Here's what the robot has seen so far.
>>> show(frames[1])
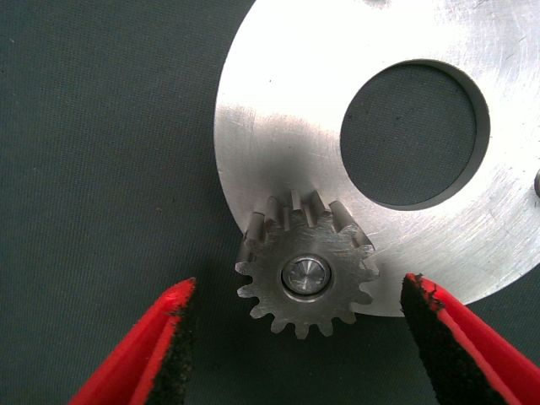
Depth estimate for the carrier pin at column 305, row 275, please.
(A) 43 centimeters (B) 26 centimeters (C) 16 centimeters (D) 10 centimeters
D

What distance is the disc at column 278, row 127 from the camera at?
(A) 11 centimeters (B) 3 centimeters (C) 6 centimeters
A

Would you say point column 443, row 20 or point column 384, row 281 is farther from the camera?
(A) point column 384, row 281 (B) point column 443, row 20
A

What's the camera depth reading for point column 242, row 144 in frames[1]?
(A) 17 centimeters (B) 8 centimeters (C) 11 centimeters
C

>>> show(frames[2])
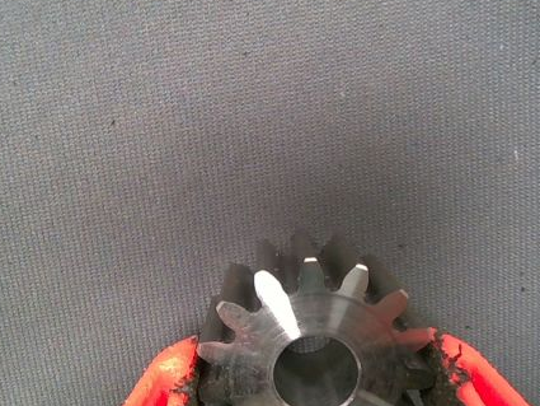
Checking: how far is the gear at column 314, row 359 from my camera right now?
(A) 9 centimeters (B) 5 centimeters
A

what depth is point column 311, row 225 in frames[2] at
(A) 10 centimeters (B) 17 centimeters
A

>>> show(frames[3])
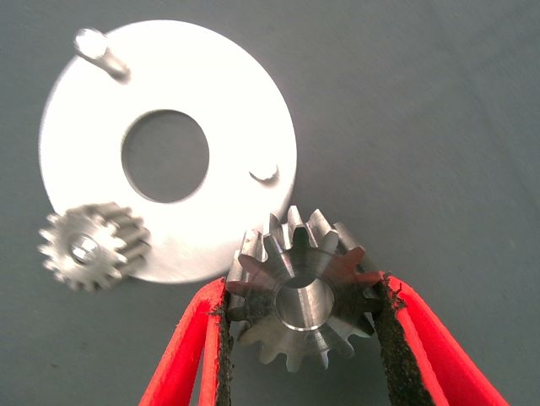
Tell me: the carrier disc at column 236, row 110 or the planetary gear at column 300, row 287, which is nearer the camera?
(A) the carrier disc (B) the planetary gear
B

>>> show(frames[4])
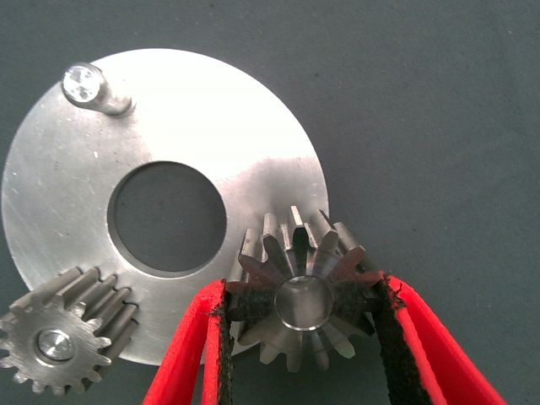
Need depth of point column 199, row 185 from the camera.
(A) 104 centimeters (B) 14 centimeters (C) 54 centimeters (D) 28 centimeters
B

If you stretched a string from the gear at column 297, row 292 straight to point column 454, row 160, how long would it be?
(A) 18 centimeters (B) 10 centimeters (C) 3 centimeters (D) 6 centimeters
B

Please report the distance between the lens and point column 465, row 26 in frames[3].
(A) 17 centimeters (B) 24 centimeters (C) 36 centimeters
A

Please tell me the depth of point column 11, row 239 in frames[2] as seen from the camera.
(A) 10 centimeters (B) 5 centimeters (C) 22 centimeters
A

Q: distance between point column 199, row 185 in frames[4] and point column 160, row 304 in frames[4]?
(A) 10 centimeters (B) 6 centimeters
B

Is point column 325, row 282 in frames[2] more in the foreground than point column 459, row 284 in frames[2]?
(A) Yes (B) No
A

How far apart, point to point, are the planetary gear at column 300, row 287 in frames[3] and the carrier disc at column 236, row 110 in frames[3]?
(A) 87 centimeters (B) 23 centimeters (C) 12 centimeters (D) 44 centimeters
C

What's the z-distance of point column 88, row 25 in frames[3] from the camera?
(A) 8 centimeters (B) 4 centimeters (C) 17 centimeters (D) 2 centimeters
C

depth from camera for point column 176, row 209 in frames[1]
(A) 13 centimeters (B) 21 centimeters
A

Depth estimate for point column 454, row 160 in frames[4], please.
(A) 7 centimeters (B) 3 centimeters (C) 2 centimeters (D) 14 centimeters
D

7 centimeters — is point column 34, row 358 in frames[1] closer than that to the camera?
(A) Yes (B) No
B

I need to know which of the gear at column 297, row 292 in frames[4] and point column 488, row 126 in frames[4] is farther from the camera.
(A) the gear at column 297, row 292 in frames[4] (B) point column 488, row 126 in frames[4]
B

